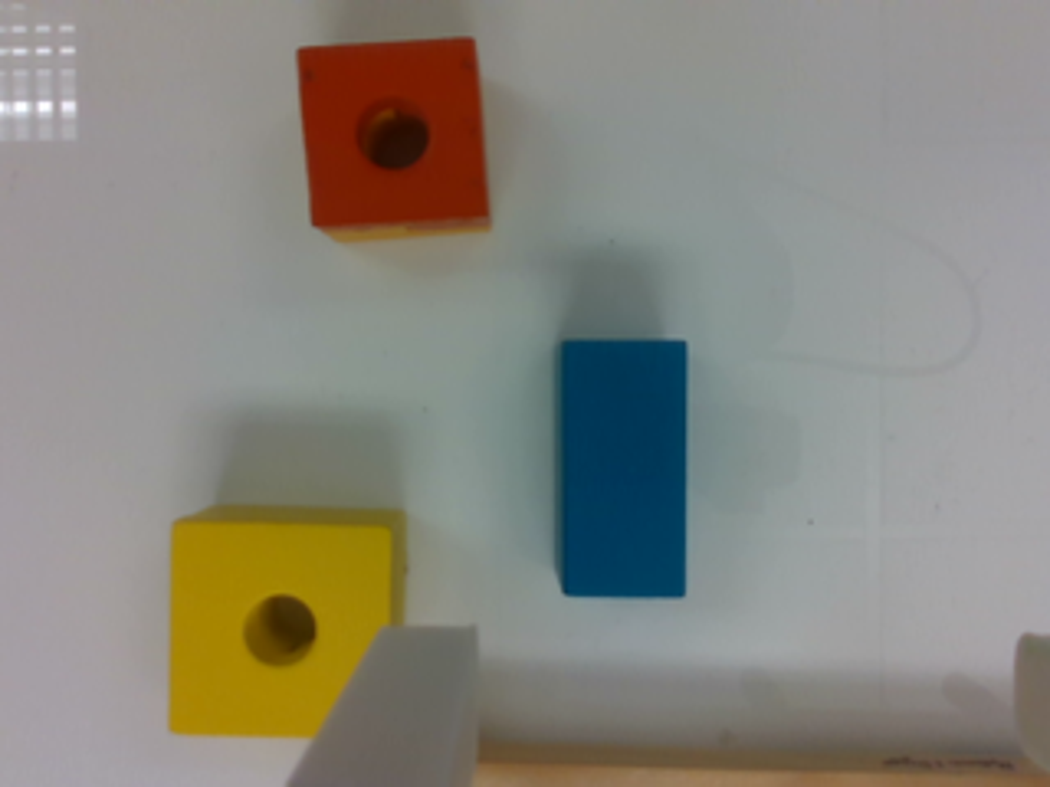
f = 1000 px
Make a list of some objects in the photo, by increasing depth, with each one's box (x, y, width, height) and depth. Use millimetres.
- blue rectangular block: [561, 341, 125, 256]; 230 mm
- red cube: [299, 39, 190, 204]; 243 mm
- yellow block: [171, 505, 233, 233]; 246 mm

